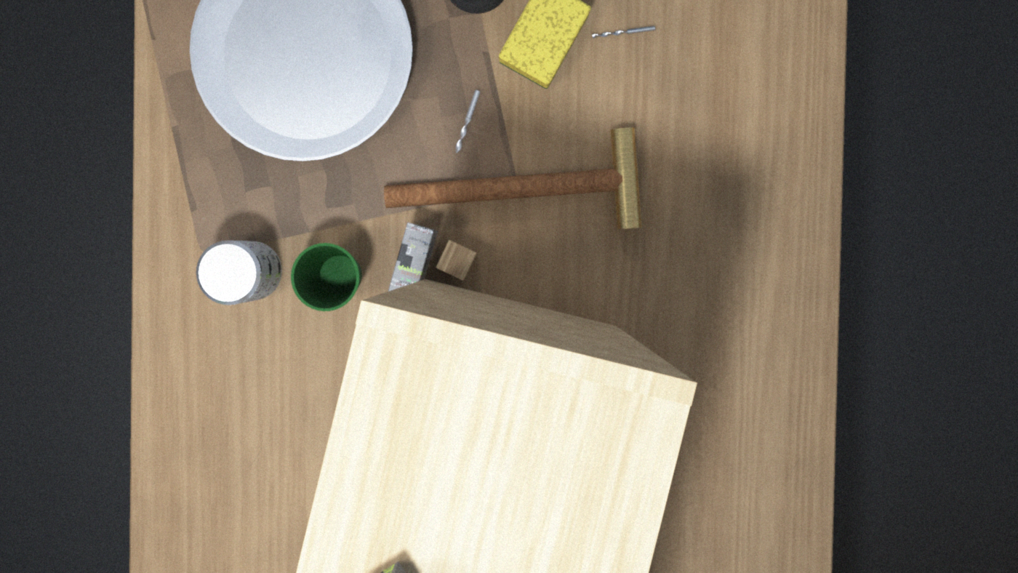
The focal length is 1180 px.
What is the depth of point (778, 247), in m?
1.320
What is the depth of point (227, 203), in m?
1.318
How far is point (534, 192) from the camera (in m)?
1.295
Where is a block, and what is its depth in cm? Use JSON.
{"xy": [456, 259], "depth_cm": 127.9}
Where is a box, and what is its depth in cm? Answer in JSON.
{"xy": [413, 256], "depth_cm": 124.7}
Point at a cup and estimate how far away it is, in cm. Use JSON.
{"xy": [325, 277], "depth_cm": 131.7}
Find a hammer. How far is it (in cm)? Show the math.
Pixel: (539, 185)
Edge pixels: (384, 195), (638, 177)
Apparent span = sqrt((638 - 384)**2 + (195 - 177)**2) = 255 px
Physical span ~ 27.9 cm
Distance from the camera = focal length * physical span / apparent span = 1180 * 27.9 / 255 = 129.1 cm
